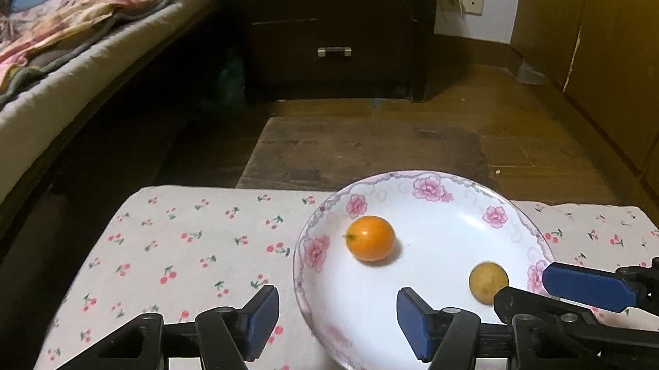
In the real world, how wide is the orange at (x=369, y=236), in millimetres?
35 millimetres
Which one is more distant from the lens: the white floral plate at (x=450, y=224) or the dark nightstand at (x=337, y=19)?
the dark nightstand
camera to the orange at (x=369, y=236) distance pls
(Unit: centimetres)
23.5 centimetres
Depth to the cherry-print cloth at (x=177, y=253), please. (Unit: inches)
10.4 inches
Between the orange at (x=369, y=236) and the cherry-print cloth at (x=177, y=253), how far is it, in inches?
6.4 inches
